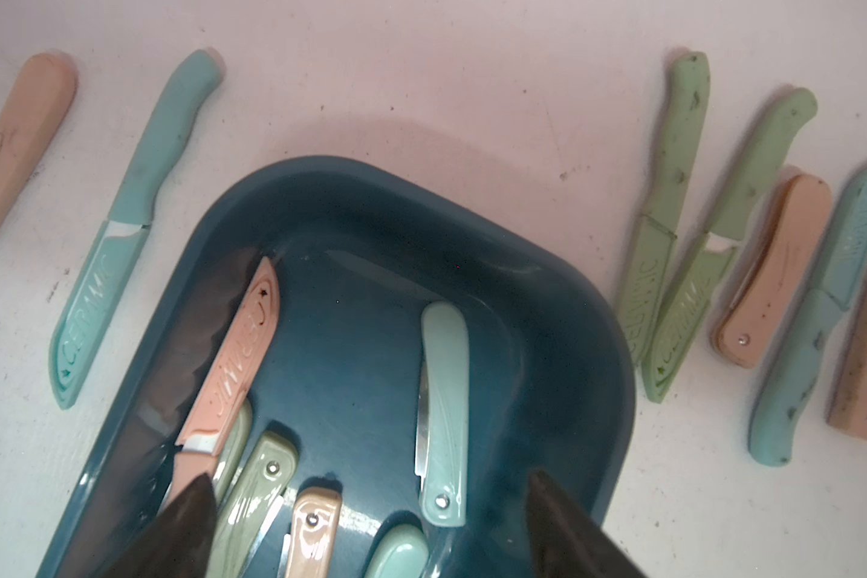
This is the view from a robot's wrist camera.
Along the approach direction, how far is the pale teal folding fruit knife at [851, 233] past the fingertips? The pale teal folding fruit knife at [851, 233]: 14.1cm.
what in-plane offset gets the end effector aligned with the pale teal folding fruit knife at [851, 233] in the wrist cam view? 25.2cm right and 0.5cm up in the tool frame.
